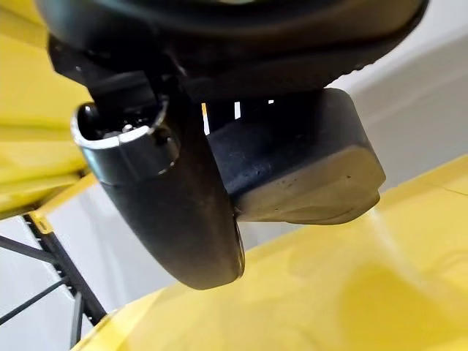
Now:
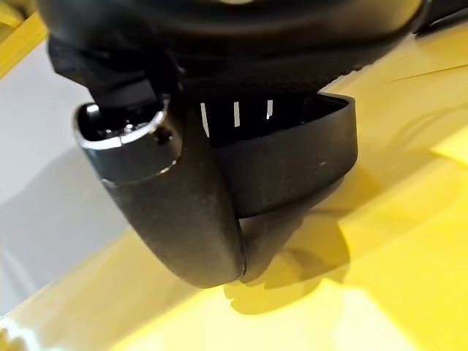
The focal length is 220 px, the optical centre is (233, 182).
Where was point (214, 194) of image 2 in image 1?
on the gripper
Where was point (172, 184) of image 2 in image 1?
on the gripper
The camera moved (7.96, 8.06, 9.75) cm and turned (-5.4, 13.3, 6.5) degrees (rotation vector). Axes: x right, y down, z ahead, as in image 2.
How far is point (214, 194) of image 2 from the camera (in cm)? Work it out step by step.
Match in image 1: it moves with the camera, so can't triangulate
Depth ≈ 6.5 cm
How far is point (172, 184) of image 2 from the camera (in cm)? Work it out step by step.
Match in image 1: it moves with the camera, so can't triangulate
Depth ≈ 5.6 cm
